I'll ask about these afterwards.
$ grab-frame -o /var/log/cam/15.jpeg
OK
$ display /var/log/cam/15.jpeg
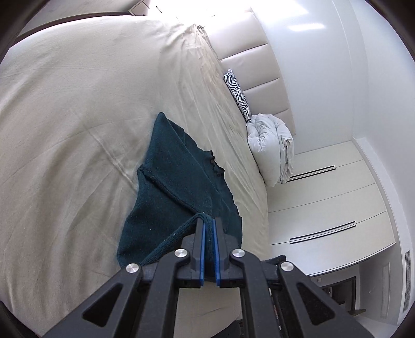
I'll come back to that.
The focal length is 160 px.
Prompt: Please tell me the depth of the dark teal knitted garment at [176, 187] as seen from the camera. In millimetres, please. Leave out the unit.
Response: 280

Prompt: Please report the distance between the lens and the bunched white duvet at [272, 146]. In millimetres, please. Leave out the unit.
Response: 1212

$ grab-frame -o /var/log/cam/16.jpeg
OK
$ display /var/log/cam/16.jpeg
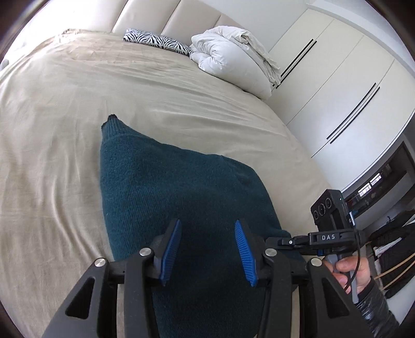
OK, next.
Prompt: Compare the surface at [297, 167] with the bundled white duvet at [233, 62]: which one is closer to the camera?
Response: surface at [297, 167]

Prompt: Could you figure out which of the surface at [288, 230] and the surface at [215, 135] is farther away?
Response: surface at [215, 135]

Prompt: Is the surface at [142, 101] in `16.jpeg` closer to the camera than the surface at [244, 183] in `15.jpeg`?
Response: yes

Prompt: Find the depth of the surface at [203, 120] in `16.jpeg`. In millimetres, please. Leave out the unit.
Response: 354

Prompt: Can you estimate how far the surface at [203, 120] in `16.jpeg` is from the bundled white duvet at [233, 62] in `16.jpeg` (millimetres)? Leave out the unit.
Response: 669

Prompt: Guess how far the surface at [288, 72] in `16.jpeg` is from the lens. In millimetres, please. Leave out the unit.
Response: 1333

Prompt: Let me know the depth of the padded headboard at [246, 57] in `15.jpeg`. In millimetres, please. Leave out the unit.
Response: 1193

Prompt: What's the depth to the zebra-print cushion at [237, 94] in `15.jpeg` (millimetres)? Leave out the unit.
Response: 1300

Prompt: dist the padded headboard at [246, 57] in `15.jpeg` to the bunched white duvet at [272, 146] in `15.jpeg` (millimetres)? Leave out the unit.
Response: 936

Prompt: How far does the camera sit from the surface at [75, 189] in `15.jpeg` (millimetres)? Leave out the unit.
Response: 122

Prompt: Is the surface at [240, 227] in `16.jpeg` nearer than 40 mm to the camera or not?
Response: no

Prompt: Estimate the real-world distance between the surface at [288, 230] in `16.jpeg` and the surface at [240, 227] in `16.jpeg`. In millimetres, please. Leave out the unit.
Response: 230

